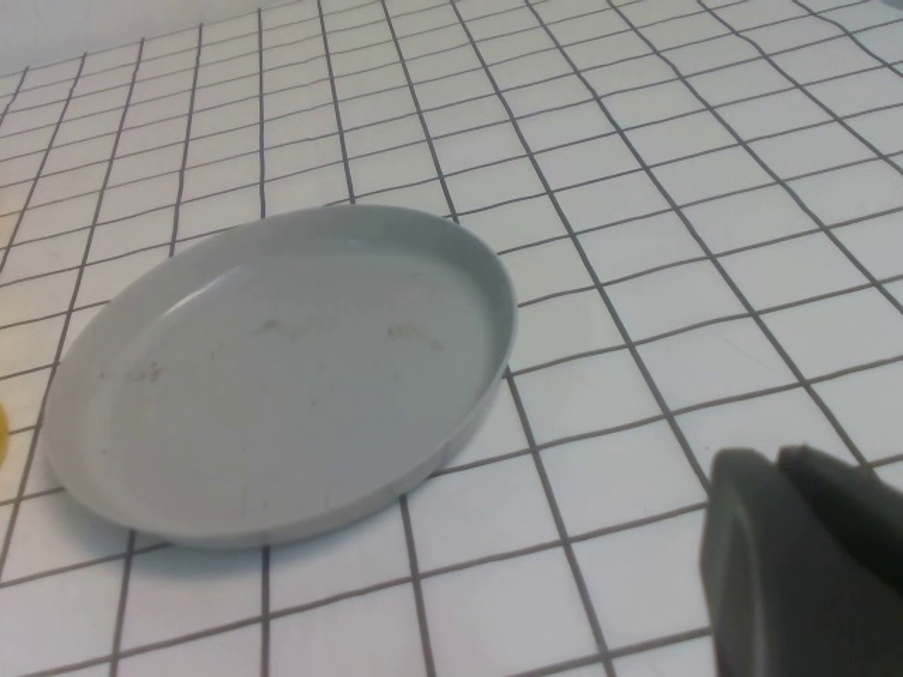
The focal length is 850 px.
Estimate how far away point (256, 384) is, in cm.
35.3
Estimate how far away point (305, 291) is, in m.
0.393
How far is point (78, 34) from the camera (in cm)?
67.7
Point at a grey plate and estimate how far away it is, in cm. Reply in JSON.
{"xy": [289, 373], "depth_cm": 35.4}
